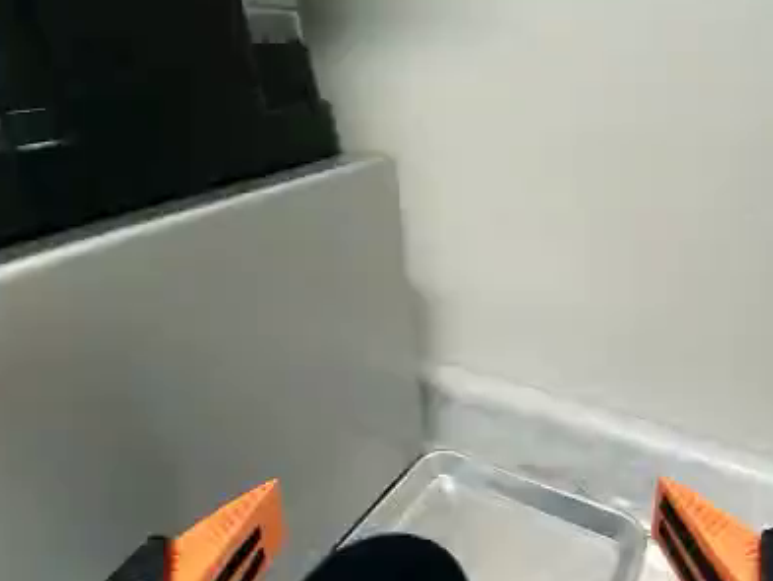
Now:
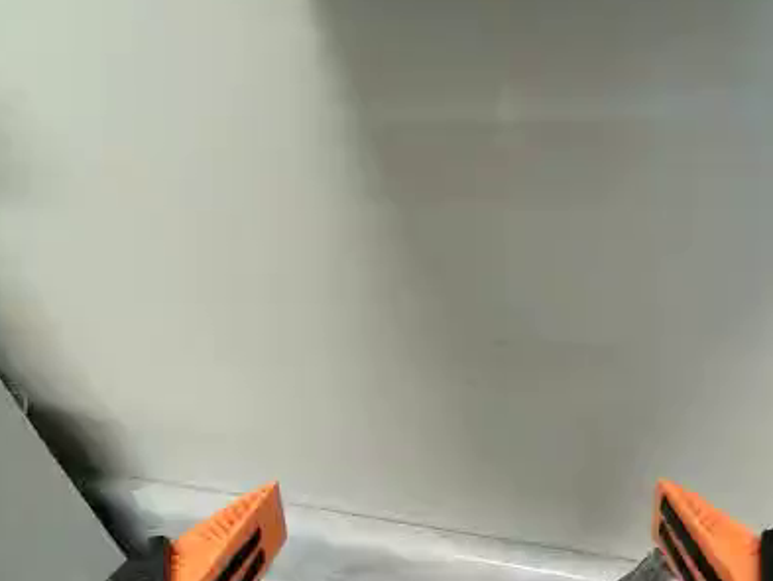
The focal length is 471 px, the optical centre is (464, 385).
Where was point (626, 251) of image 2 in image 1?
out of view
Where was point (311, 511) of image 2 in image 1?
[629, 418]
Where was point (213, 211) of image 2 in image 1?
[686, 47]
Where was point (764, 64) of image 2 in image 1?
out of view
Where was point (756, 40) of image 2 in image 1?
out of view
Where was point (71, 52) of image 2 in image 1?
out of view
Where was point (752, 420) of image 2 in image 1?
out of view
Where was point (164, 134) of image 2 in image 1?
out of view
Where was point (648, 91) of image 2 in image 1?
out of view
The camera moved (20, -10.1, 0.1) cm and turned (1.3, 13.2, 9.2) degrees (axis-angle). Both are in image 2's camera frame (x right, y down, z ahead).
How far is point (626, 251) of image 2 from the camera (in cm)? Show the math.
Match in image 1: out of view, so can't triangulate
Depth by eye ~ 26.6 cm
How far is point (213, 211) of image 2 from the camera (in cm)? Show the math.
Match in image 1: (686, 47)
Lens distortion: small
With the camera's turn undone = (686, 47) rotated by (-1.3, -13.2, -9.2) degrees = (513, 63)
Disparity in x = 513 - 213 = 300 px
Pixels from centre = 513 - 464 = 49 px
Depth = (focal length * move right - pixels from centre * move ahead) / disparity = (471 * 20 - 49 * 0.1) / 300 = (9420 - 4.9) / 300 = 9415.1 / 300 = 31.4 cm
